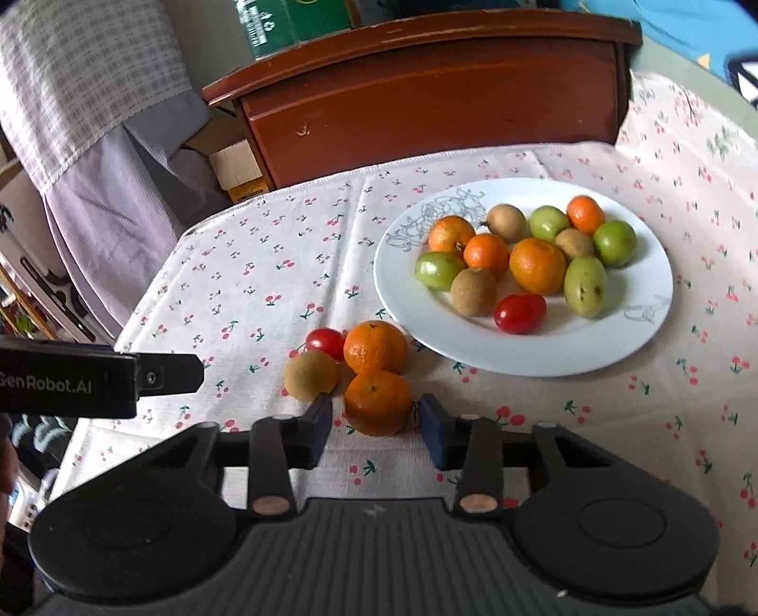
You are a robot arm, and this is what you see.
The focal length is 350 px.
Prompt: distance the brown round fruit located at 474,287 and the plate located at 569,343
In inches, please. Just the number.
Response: 2.4

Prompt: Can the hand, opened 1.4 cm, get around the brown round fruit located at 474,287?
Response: No

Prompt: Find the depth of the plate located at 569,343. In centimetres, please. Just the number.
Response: 16.2

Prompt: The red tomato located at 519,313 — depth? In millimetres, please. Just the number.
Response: 173

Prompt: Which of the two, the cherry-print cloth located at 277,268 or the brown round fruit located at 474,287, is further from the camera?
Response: cherry-print cloth

